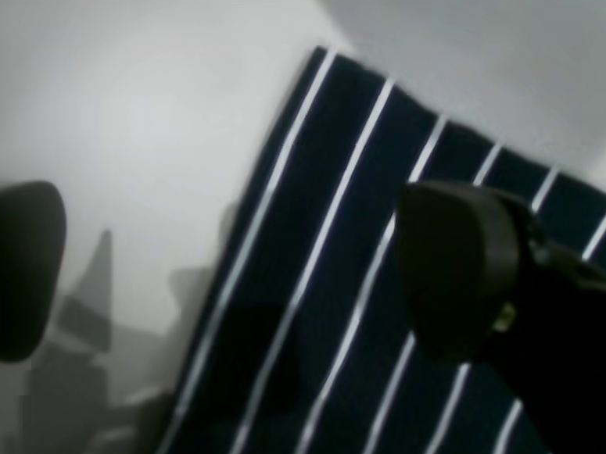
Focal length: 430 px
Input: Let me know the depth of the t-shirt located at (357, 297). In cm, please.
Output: 16.9 centimetres.
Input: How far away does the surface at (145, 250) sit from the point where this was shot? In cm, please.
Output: 15.6 centimetres.
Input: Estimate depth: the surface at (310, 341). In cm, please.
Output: 16.5 centimetres.
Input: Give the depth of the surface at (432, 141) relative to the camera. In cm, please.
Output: 17.6 centimetres.
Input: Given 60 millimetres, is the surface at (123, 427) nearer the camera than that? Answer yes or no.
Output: No.
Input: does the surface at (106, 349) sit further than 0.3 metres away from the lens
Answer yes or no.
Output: No.
